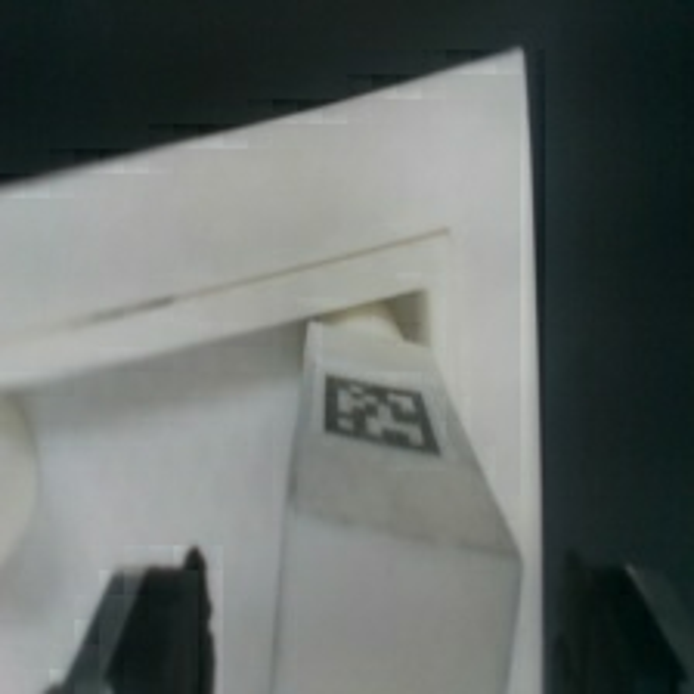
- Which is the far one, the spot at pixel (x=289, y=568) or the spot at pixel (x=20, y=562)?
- The spot at pixel (x=20, y=562).
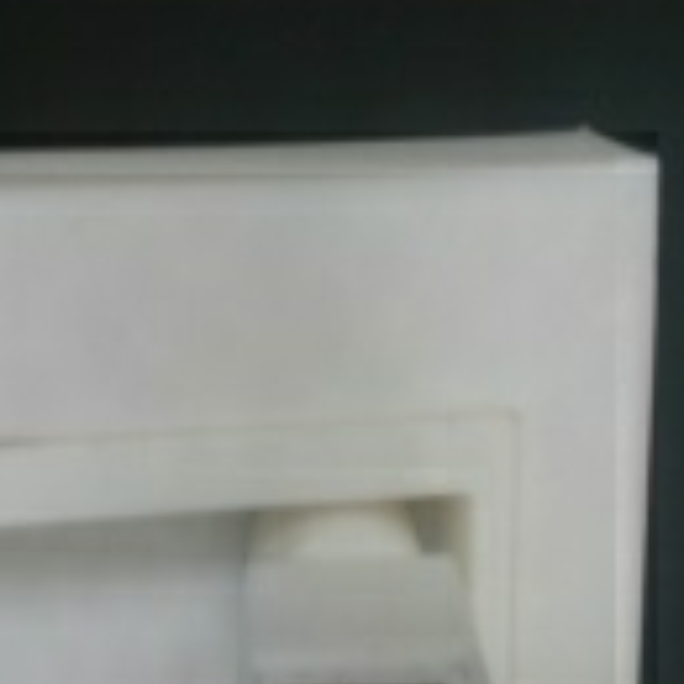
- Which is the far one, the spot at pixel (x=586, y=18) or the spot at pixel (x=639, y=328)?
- The spot at pixel (x=586, y=18).
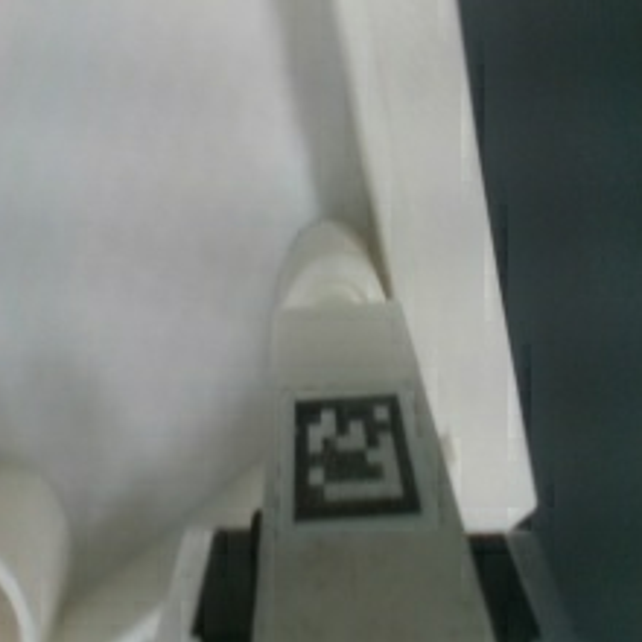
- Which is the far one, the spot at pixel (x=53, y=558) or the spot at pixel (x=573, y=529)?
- The spot at pixel (x=573, y=529).
